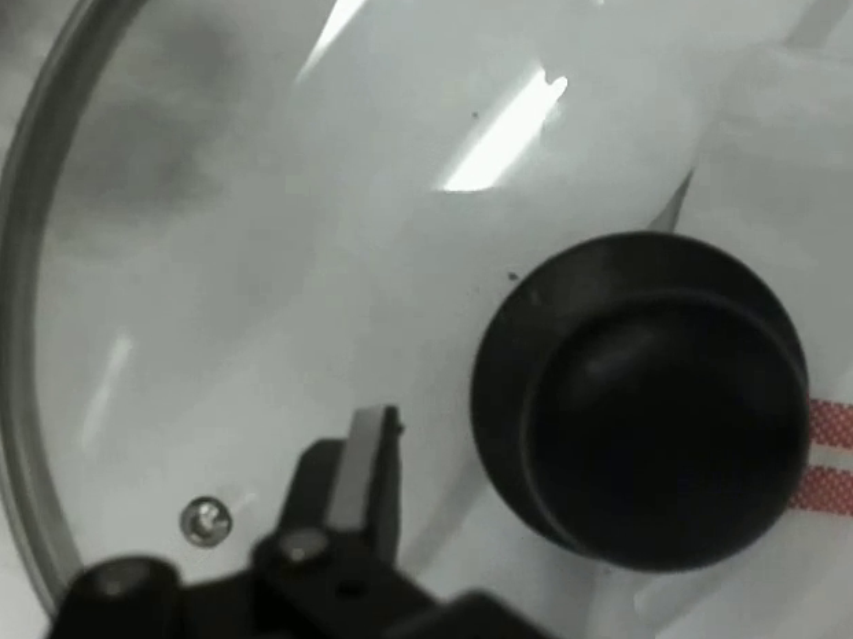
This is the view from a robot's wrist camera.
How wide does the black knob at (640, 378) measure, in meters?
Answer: The black knob at (640, 378) has a width of 0.057 m.
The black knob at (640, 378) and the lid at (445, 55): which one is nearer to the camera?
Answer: The nearer to the camera, of the black knob at (640, 378) and the lid at (445, 55), is the black knob.
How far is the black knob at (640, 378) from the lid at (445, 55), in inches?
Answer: The 3D distance between the black knob at (640, 378) and the lid at (445, 55) comes to 3.3 in.
